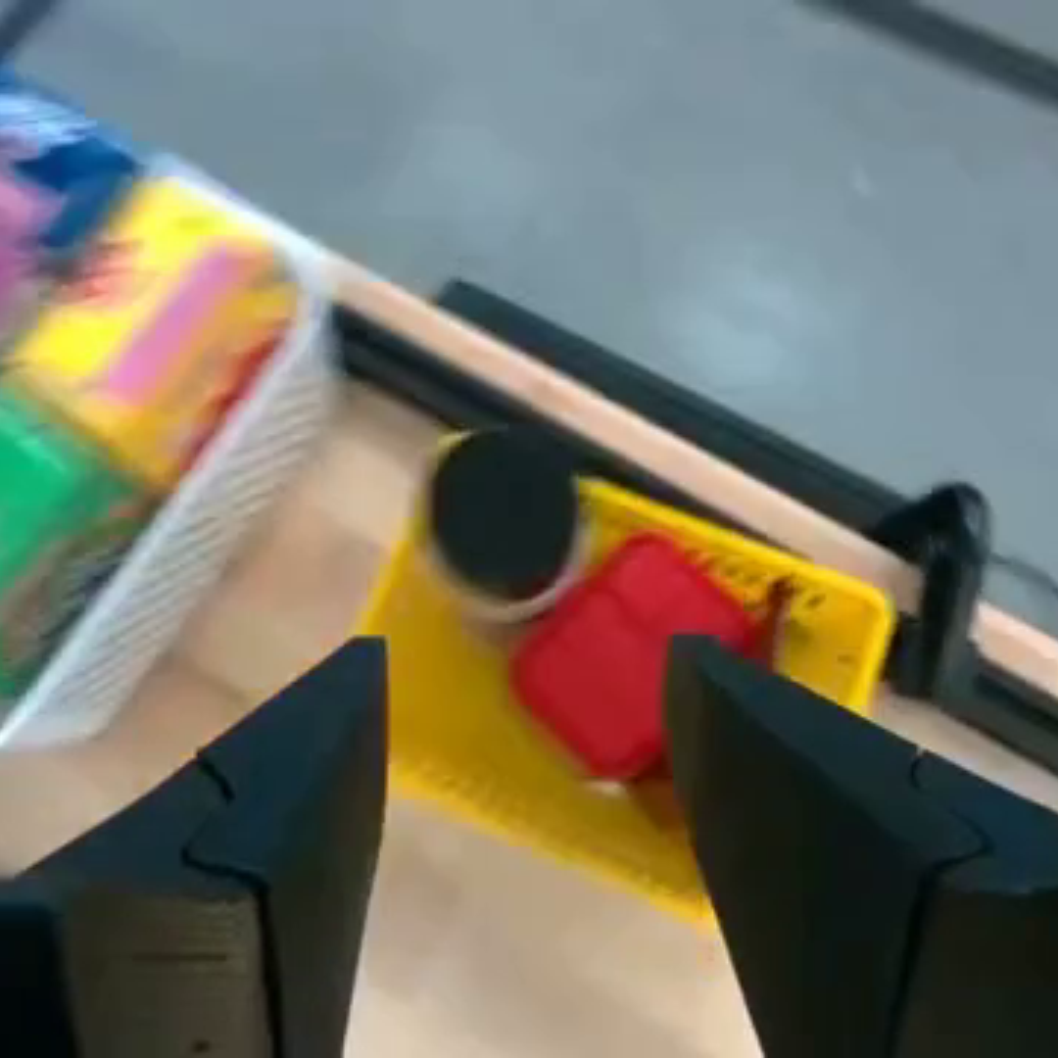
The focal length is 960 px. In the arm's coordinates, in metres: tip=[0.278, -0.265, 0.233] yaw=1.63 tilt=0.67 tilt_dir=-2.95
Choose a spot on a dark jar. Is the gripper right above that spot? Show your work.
Dark jar: pixel (501, 506)
Where the gripper would land: (556, 779)
Offset right in the image ≈ -0.012 m
Offset up in the image ≈ 0.062 m
Image right, in the arm's axes = (cos(yaw), sin(yaw)) = (cos(1.63), sin(1.63)) = (-0.059, 0.998)
Image up, in the arm's axes = (-sin(yaw), cos(yaw)) = (-0.998, -0.059)
Move = offset right * image right + offset up * image up = -0.012 * (-0.059, 0.998) + 0.062 * (-0.998, -0.059) = (-0.061, -0.016) m
Target = tip + move = (0.278, -0.265) + (-0.061, -0.016) = (0.217, -0.281) m
Length of the move = sqrt((-0.061)^2 + (-0.016)^2) = 0.063 m
Lined up (within 0.02 m)? 0.063 >= 0.02, so no
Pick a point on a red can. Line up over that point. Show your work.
Red can: pixel (615, 674)
Where the gripper would land: (556, 779)
Offset right in the image ≈ 0.016 m
Offset up in the image ≈ 0.024 m
Image right, in the arm's axes = (cos(yaw), sin(yaw)) = (cos(1.63), sin(1.63)) = (-0.059, 0.998)
Image up, in the arm's axes = (-sin(yaw), cos(yaw)) = (-0.998, -0.059)
Move = offset right * image right + offset up * image up = 0.016 * (-0.059, 0.998) + 0.024 * (-0.998, -0.059) = (-0.025, 0.015) m
Target = tip + move = (0.278, -0.265) + (-0.025, 0.015) = (0.253, -0.250) m
Length of the move = sqrt((-0.025)^2 + 0.015^2) = 0.029 m
Lined up before moving (within 0.02 m)? 0.029 >= 0.02, so no
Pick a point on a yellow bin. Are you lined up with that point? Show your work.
Yellow bin: pixel (812, 624)
Where the gripper would land: (556, 779)
Offset right in the image ≈ 0.087 m
Offset up in the image ≈ 0.049 m
Image right, in the arm's axes = (cos(yaw), sin(yaw)) = (cos(1.63), sin(1.63)) = (-0.059, 0.998)
Image up, in the arm's axes = (-sin(yaw), cos(yaw)) = (-0.998, -0.059)
Move = offset right * image right + offset up * image up = 0.087 * (-0.059, 0.998) + 0.049 * (-0.998, -0.059) = (-0.054, 0.084) m
Target = tip + move = (0.278, -0.265) + (-0.054, 0.084) = (0.224, -0.181) m
Length of the move = sqrt((-0.054)^2 + 0.084^2) = 0.100 m
Lined up (within 0.02 m)? 0.100 >= 0.02, so no
